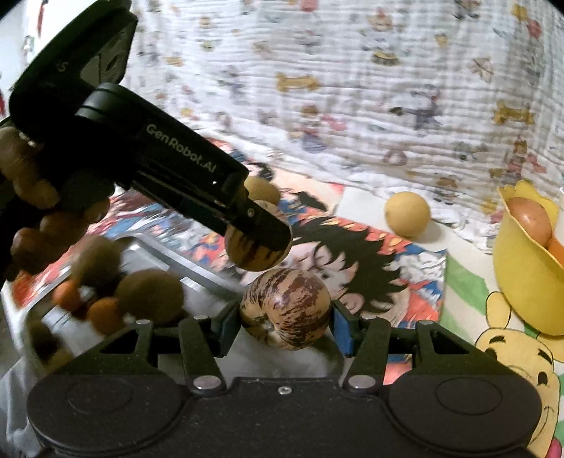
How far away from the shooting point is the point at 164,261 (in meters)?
0.264

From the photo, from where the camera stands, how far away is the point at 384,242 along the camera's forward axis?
0.292 m

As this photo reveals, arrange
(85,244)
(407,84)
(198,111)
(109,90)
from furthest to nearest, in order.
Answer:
(198,111) → (407,84) → (85,244) → (109,90)

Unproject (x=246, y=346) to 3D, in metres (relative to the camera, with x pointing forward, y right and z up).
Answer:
(0.200, -0.031, -0.084)

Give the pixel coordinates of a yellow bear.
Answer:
(522,356)

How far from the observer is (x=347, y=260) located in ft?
0.900

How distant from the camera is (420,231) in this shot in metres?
0.293

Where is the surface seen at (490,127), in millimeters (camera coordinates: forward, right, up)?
(232, 258, 145)

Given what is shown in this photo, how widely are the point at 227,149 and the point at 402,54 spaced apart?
33.8 centimetres

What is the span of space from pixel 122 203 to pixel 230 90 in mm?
265

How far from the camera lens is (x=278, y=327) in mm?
115

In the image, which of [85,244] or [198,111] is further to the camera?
[198,111]

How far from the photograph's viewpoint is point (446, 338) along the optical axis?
0.072 metres

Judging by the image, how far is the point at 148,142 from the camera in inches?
3.46

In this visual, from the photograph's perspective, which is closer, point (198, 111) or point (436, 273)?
point (436, 273)

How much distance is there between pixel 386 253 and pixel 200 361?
258mm

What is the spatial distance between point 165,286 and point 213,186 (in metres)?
0.127

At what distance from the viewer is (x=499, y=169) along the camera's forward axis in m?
0.258
